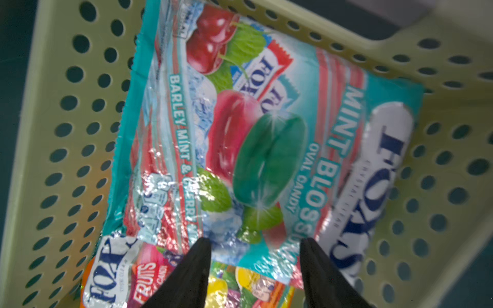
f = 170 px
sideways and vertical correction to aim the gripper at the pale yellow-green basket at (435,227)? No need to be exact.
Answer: Move 0.10 metres right and 0.01 metres up to align with the pale yellow-green basket.
